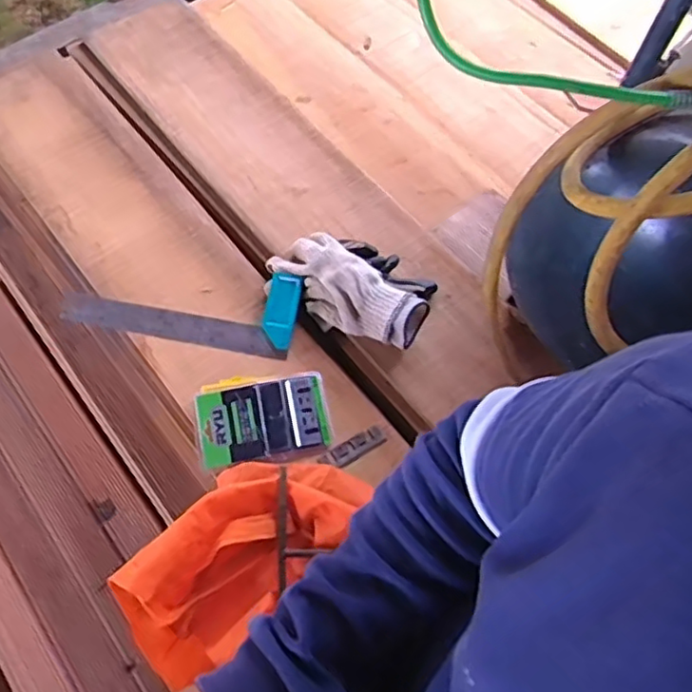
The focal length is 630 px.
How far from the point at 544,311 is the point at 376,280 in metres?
0.206

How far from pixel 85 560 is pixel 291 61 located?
88.7cm

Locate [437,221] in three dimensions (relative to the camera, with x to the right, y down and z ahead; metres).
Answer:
(0.133, -0.180, 0.907)

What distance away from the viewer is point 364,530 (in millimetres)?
429

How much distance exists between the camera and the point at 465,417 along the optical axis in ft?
1.453

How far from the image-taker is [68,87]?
1008 millimetres

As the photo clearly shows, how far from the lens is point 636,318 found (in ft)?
1.828

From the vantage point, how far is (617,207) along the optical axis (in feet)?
1.408

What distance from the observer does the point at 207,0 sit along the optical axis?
1.161 meters

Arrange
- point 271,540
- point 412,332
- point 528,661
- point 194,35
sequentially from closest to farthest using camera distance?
point 528,661
point 271,540
point 412,332
point 194,35

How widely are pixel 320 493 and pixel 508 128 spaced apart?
2.403ft

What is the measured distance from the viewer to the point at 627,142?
52.2 centimetres

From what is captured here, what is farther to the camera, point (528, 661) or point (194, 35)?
point (194, 35)

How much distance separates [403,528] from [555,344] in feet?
1.157

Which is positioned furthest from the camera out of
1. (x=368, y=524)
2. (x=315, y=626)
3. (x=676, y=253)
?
(x=676, y=253)

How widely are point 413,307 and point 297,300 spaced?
0.505 ft

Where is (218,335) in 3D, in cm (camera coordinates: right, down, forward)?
(-16.5, -1.4, 80.4)

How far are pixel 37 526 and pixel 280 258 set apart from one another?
0.583m

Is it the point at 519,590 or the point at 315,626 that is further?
the point at 315,626

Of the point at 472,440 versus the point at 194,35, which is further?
the point at 194,35

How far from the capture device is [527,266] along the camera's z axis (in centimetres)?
66.4

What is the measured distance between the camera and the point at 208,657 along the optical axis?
65.1 centimetres

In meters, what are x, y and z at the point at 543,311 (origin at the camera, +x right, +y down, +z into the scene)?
(0.215, -0.038, 0.682)
